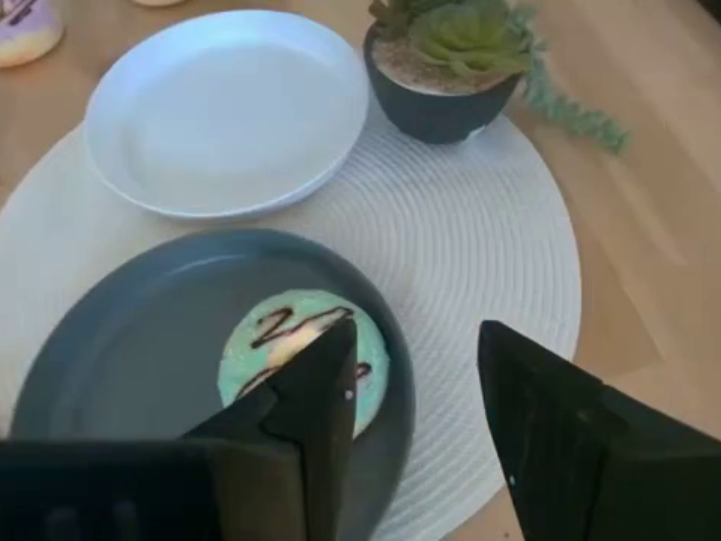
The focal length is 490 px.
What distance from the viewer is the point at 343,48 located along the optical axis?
14.37 inches

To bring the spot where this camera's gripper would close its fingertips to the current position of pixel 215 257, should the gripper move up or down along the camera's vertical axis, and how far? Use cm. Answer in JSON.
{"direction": "up", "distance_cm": 2.6}

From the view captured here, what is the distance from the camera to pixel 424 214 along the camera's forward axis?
0.312m

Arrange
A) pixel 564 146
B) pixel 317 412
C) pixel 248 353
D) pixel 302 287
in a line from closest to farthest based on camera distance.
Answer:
pixel 317 412 → pixel 248 353 → pixel 302 287 → pixel 564 146

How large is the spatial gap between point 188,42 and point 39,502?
419 millimetres

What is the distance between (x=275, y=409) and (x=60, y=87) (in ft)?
1.397

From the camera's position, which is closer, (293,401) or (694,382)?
(293,401)

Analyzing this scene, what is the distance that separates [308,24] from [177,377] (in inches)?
11.09

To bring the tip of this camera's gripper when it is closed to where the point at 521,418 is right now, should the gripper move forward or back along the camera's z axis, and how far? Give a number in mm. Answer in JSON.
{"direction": "back", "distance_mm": 26}

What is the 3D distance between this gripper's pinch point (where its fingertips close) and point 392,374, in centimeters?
14.9

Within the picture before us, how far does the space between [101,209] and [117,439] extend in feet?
0.503

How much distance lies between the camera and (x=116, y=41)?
417mm

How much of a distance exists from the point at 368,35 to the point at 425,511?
283mm

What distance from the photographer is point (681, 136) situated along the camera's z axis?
336 millimetres

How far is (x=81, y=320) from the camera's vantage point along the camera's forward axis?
275 millimetres

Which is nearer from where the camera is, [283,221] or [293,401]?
[293,401]

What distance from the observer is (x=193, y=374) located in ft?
0.865

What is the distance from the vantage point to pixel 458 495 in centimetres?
23.4

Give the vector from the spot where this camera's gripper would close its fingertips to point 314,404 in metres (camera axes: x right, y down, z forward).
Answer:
(-0.020, 0.000, -0.041)

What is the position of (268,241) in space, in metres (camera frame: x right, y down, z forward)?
(-0.053, -0.017, 0.285)

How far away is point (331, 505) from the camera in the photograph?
0.076 metres

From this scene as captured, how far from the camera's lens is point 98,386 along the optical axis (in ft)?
0.865

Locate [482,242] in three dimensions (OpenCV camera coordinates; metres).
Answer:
(0.076, -0.017, 0.301)

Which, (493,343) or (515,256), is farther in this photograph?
(515,256)

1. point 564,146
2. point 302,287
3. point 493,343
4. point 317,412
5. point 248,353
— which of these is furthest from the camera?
point 564,146

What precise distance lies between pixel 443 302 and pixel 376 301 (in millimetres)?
43

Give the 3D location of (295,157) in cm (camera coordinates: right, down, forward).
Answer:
(-4.4, -7.8, 33.6)
